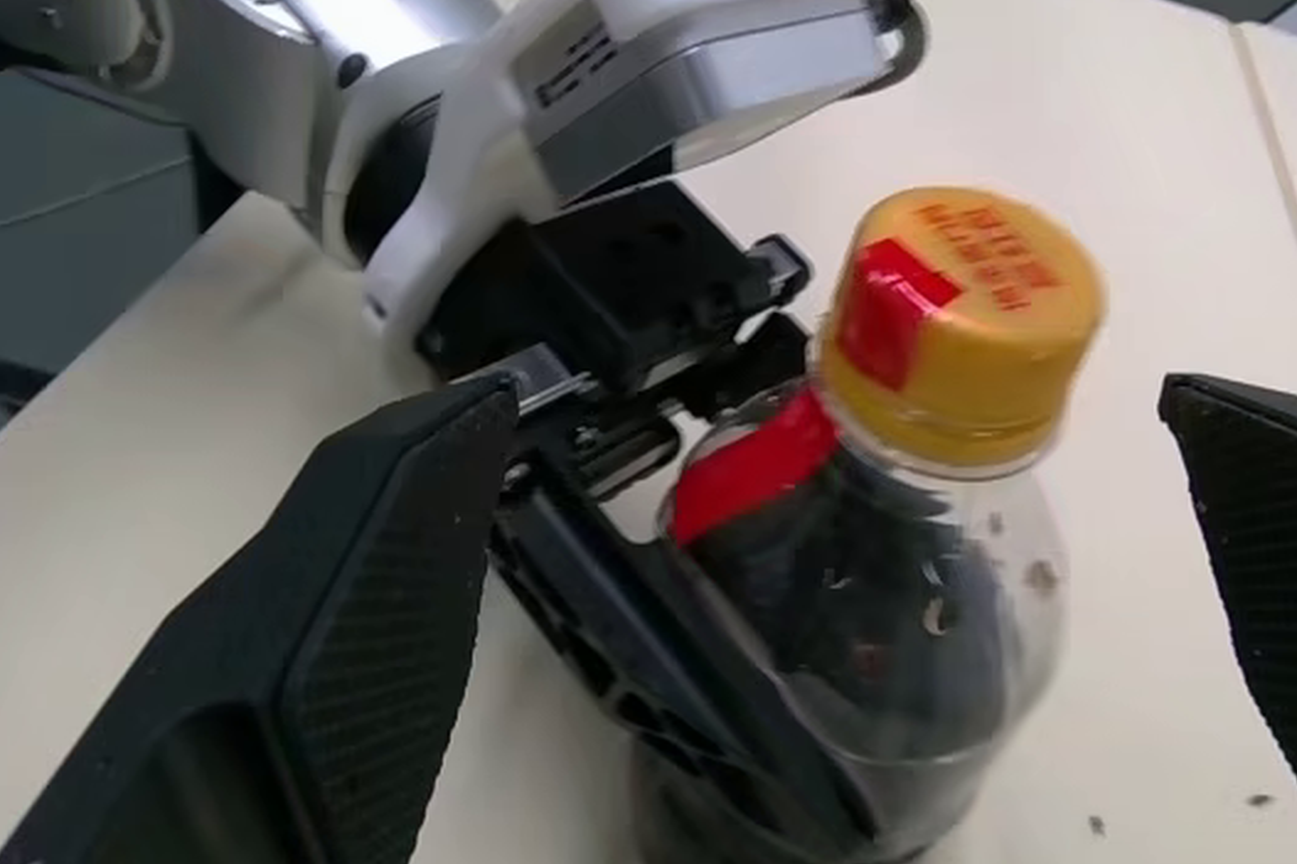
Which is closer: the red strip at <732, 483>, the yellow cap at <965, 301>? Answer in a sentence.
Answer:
Between the red strip at <732, 483> and the yellow cap at <965, 301>, the one closer to the camera is the yellow cap.
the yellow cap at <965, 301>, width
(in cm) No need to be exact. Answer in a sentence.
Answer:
The width of the yellow cap at <965, 301> is 3 cm.
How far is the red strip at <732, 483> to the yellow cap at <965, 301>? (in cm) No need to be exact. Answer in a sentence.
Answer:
From the red strip at <732, 483> to the yellow cap at <965, 301> it is 5 cm.
